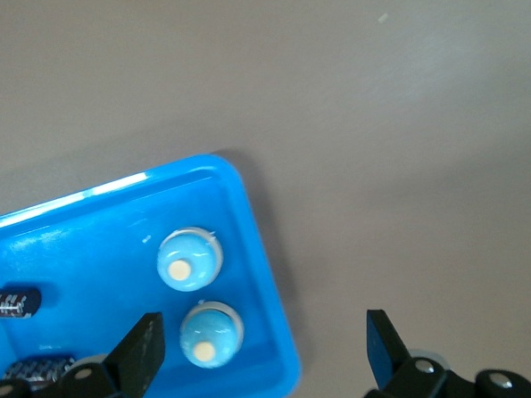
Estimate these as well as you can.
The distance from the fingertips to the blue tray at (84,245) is 284 millimetres.
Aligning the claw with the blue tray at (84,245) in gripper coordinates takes 202 millimetres to the left and 21 millimetres down.
